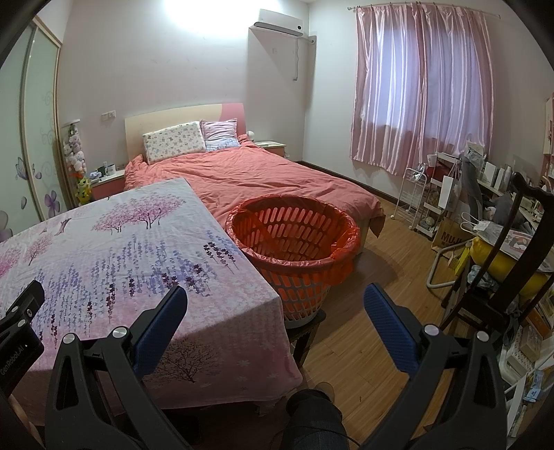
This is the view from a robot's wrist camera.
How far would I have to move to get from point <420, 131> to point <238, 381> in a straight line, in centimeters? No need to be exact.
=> ~240 centimeters
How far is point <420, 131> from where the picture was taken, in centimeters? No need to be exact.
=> ~167 centimeters
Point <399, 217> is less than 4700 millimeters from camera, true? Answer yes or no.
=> yes
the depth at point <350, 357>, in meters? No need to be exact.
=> ~0.80 meters
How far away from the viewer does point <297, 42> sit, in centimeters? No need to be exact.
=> ~231 centimeters
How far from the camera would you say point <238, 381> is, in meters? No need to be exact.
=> ~0.26 meters
